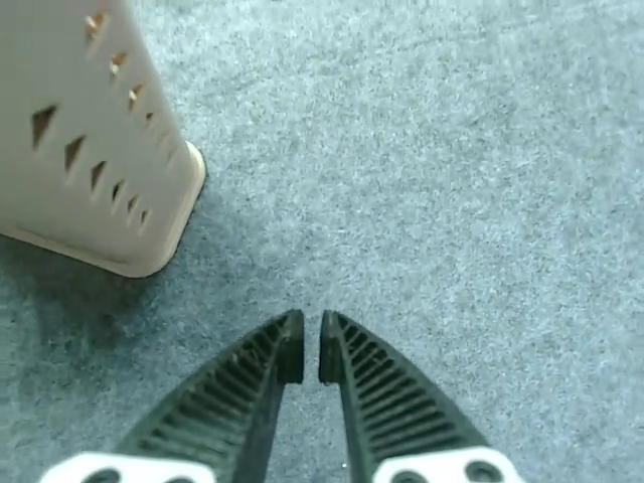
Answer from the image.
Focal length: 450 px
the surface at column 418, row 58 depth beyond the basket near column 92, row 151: 13 centimeters
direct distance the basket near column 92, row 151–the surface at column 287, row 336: 7 centimeters
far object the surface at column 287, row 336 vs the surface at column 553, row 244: The surface at column 553, row 244
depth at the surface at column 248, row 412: 9 centimeters
